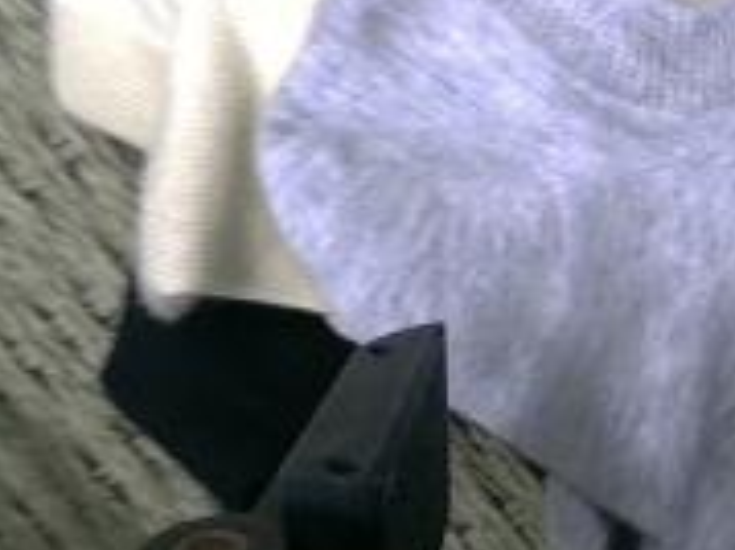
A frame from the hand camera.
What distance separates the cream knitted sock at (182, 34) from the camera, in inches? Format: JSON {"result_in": 5.2}
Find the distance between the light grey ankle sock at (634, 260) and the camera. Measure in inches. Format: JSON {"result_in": 3.6}
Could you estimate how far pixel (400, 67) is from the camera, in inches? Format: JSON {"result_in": 4.7}
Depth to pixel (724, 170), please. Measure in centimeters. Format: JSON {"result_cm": 9.1}
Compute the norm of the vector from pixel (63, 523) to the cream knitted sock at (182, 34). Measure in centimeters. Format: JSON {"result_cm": 10.5}
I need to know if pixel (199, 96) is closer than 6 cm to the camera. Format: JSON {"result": false}
